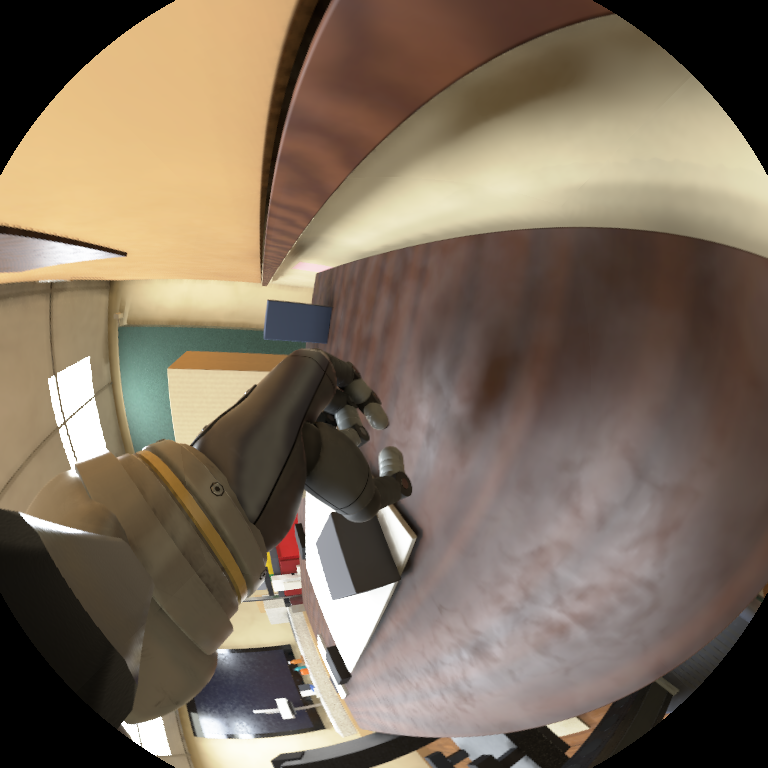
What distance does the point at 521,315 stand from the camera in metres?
0.134

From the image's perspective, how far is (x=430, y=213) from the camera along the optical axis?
0.812 feet

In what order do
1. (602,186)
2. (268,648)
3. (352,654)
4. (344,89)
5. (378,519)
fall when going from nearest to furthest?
(344,89), (602,186), (378,519), (352,654), (268,648)

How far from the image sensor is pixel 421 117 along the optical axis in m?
0.093

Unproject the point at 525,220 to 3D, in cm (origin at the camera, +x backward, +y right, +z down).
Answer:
(-19.6, 13.8, -15.9)

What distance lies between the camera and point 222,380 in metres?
0.450

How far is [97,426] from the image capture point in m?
1.491

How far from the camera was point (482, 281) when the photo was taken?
0.525 feet

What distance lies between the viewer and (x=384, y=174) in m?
0.174

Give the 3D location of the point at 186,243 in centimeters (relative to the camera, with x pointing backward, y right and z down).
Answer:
(-34.5, -37.0, -26.3)

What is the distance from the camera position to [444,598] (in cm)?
17.2

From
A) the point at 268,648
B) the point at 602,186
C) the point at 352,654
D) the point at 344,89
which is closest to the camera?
the point at 344,89

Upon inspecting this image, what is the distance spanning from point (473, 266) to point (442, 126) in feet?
0.328

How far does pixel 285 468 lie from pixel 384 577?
211 millimetres

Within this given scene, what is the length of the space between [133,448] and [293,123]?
378.5 cm

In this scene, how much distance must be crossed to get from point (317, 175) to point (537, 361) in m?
0.157

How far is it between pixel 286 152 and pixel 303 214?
0.101 m

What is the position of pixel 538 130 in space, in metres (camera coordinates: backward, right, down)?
(-0.075, 0.082, -0.134)

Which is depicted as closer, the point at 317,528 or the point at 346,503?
the point at 346,503

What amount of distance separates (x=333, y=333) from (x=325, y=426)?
37.1 centimetres

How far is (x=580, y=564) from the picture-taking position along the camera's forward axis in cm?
8.6

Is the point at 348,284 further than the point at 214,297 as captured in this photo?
No
